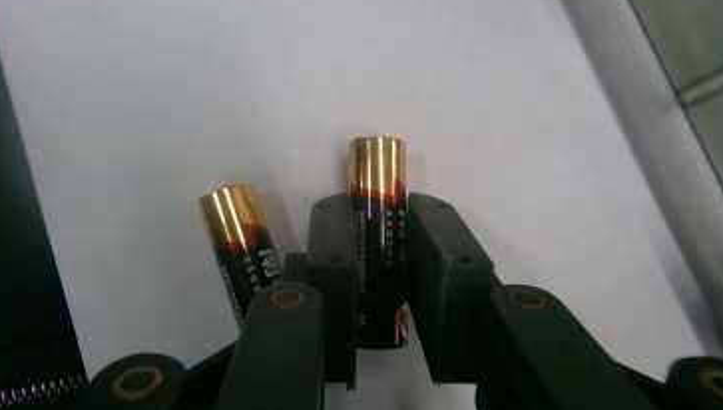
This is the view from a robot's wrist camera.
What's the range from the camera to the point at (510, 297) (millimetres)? 68
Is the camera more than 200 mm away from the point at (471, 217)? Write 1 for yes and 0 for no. 0
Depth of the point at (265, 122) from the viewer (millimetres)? 116
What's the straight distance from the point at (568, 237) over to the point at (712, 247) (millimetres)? 36
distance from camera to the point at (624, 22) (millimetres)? 120
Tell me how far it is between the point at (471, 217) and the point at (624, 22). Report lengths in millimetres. 67
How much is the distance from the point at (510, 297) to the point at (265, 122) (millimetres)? 78
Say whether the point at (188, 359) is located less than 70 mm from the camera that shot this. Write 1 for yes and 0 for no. 0
